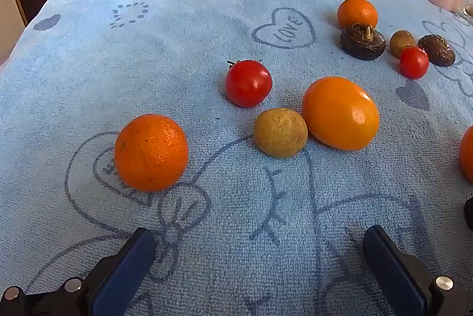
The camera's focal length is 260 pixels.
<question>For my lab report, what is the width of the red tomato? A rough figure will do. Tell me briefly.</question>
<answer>Approximately 28 mm.</answer>
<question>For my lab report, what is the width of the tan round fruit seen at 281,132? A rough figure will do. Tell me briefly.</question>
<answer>Approximately 27 mm.</answer>
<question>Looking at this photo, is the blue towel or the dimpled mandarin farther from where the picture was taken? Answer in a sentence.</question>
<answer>The blue towel sits farther back.</answer>
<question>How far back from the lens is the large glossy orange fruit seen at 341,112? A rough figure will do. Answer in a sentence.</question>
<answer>It's roughly 122 mm from the lens.</answer>
